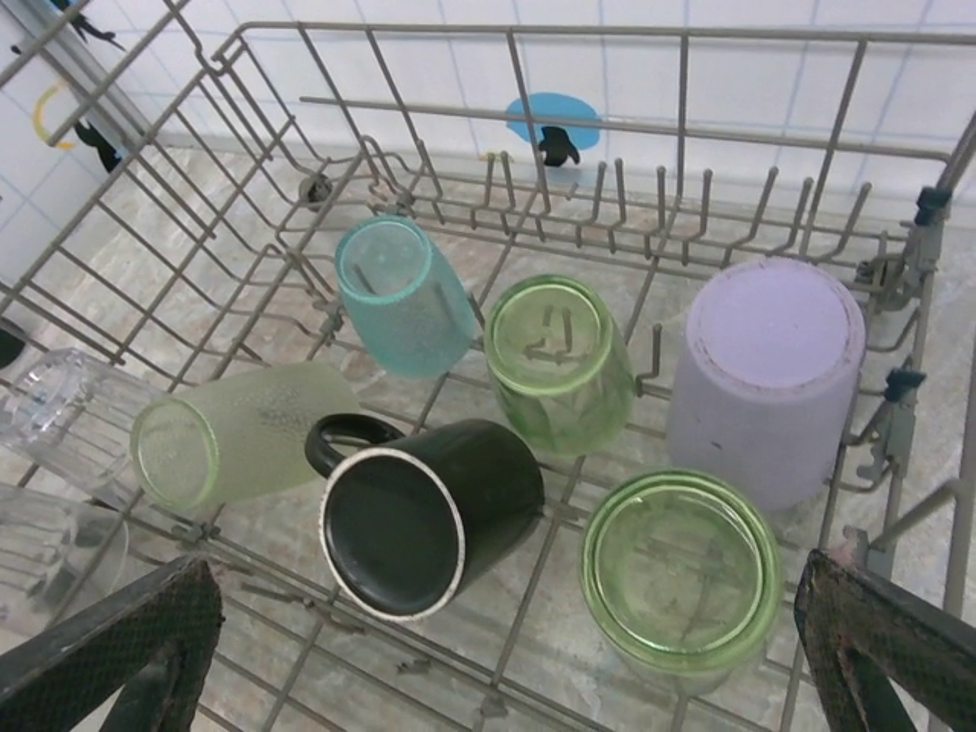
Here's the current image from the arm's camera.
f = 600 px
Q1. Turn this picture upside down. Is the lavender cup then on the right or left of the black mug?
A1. Left.

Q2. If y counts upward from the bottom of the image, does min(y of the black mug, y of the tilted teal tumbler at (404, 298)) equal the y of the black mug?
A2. Yes.

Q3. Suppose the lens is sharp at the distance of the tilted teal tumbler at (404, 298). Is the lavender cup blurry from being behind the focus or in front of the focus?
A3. In front of the focus.

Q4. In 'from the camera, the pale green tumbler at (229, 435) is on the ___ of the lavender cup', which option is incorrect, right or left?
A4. Right.

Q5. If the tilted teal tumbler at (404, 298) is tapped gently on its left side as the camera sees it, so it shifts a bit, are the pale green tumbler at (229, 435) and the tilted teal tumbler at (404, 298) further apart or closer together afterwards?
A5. Further apart.

